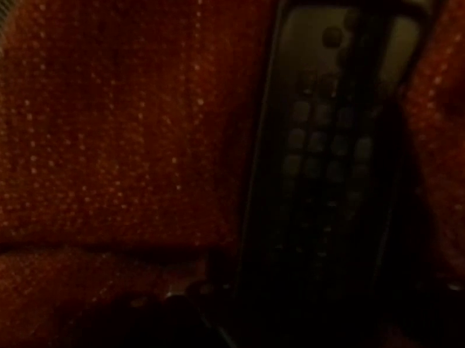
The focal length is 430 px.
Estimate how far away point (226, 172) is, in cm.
14.6
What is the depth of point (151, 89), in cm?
14.3
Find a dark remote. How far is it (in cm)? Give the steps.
Pixel: (326, 167)
Opposite edges: (254, 158), (394, 183)
Size in the image = sqrt((394 - 254)^2 + (183 - 158)^2) = 142 px
True size ≈ 4.6 cm
Depth = focal length * true size / size in the image = 430 * 4.6 / 142 = 13.9 cm
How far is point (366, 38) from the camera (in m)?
0.130
